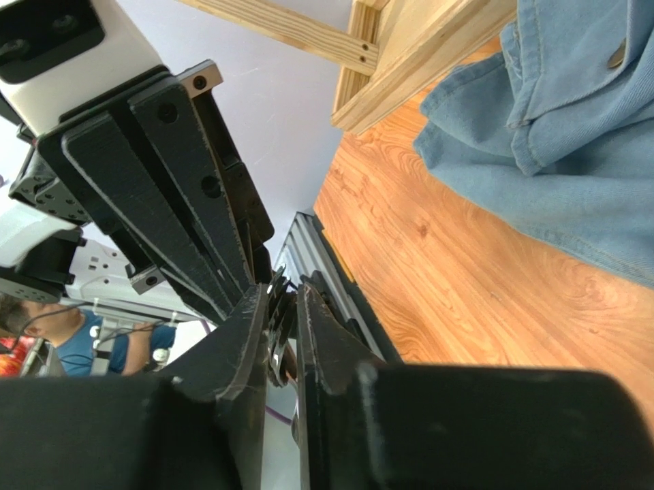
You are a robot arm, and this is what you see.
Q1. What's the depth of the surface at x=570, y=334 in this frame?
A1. Around 30.5 centimetres.

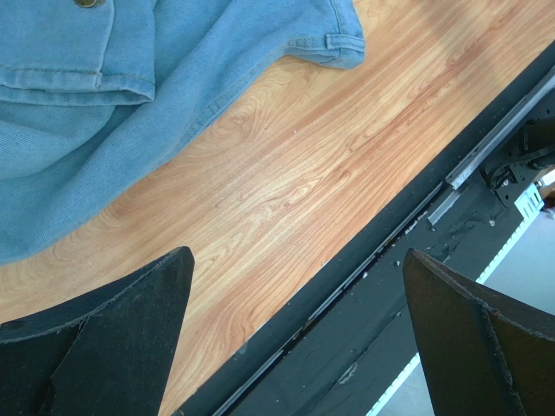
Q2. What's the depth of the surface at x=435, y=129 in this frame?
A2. Around 43.5 centimetres.

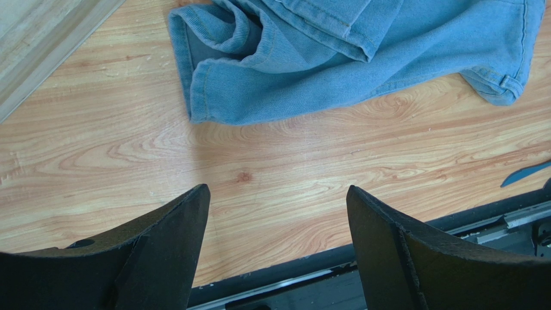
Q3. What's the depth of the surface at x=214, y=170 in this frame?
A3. Around 29.5 centimetres.

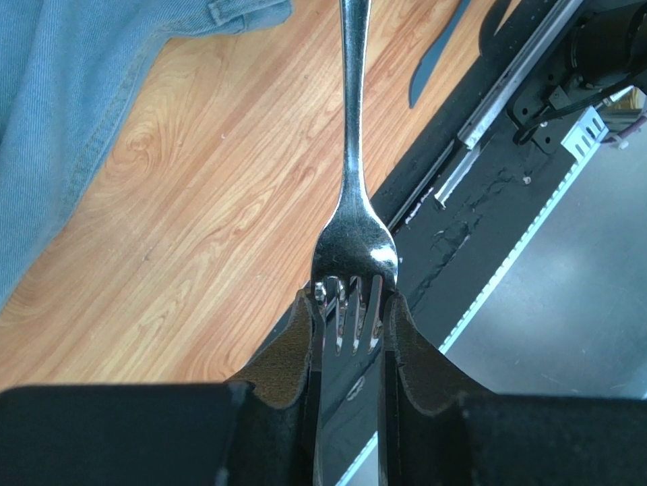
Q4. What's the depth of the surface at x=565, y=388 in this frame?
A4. Around 50.8 centimetres.

